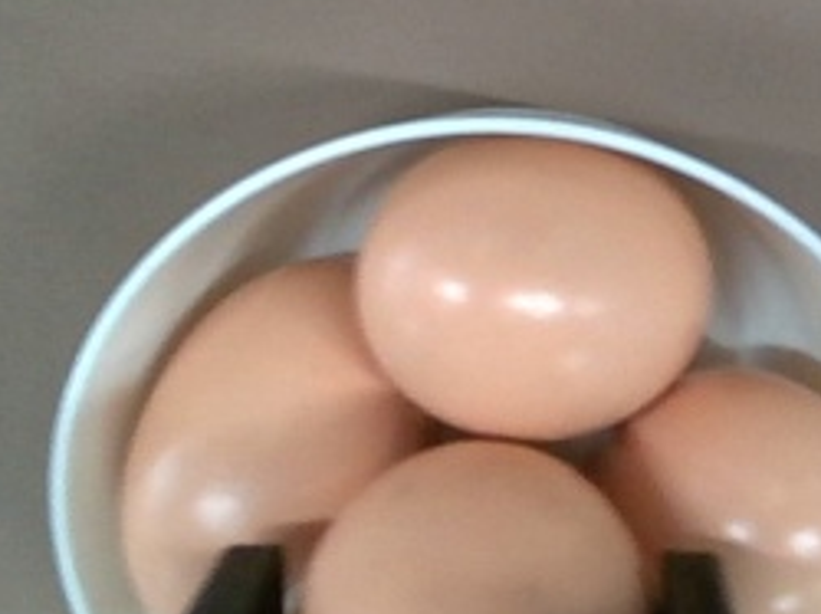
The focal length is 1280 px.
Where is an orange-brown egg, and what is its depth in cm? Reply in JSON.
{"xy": [536, 280], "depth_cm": 15.5}
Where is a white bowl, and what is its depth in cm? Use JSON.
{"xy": [793, 313], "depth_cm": 18.2}
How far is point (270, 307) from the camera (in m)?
0.173
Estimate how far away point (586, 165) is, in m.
0.161
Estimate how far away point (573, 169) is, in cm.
16.0
